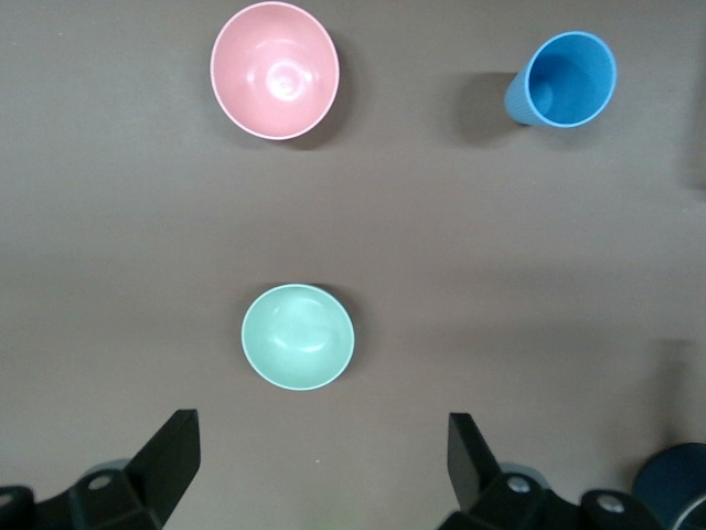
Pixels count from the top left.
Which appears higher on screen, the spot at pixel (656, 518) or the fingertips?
The fingertips.
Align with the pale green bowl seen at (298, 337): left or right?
Left.
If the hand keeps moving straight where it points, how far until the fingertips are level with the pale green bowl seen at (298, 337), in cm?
39.2 cm.
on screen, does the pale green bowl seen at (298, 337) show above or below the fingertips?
Above.
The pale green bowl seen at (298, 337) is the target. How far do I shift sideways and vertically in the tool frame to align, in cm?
6.1 cm to the left and 7.9 cm down.
